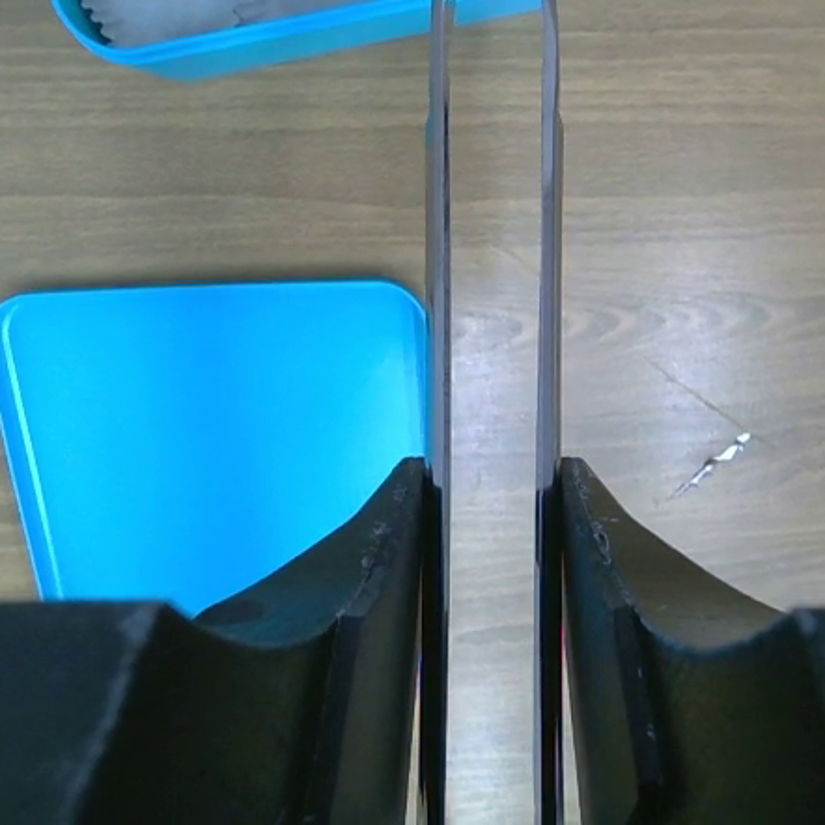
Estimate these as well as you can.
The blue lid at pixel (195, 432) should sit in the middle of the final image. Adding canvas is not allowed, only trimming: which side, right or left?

right

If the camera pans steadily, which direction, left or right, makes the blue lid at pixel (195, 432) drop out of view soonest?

right

